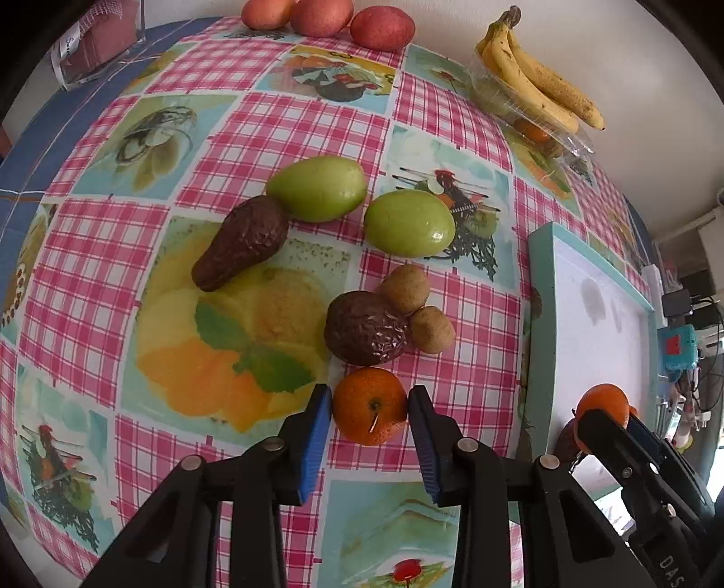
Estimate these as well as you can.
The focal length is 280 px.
The spot at column 323, row 395 appears at a camera distance of 108 mm.
The camera's distance to the spot at column 305, row 358 comes out to 134 mm.
Measured point to point, the spot at column 235, row 474 and the spot at column 438, row 113 are 289 mm apart.
The spot at column 235, row 474 sits 67 mm from the camera.
Of the spot at column 243, row 151 and the spot at column 438, row 113, the camera is farther from the spot at column 438, row 113.
Comparing the spot at column 439, row 379 and the spot at column 388, row 109, the smaller distance from the camera belongs to the spot at column 439, row 379.
